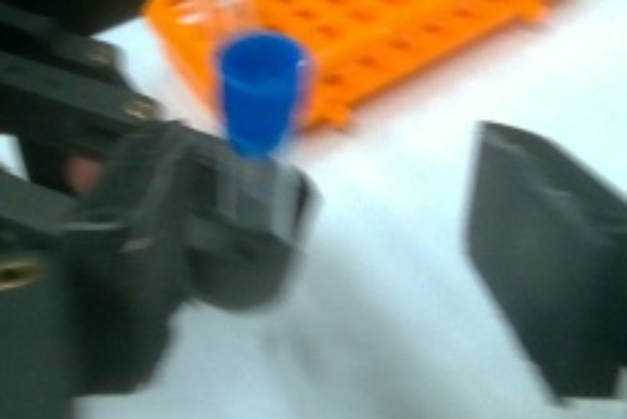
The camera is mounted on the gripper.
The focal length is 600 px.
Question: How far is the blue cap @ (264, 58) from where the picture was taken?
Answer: 4 in

